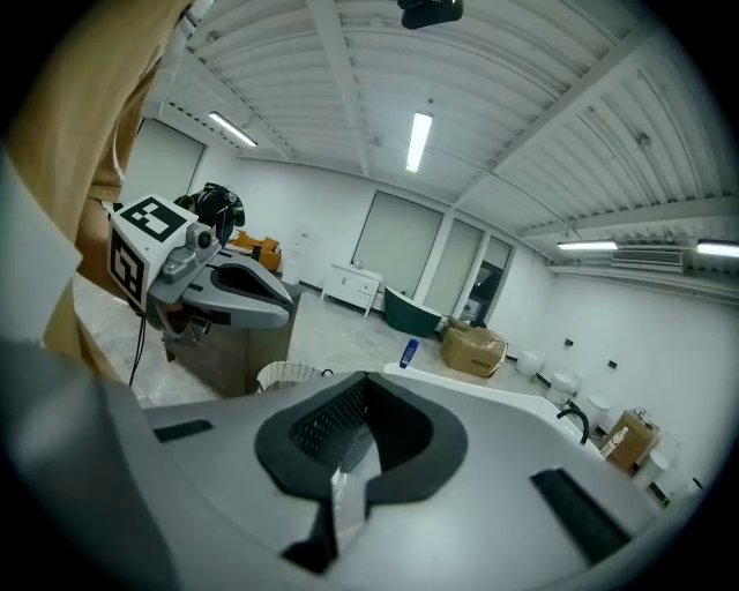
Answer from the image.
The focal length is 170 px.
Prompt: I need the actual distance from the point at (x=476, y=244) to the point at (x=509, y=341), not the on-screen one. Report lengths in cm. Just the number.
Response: 251

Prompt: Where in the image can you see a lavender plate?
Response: not in this picture

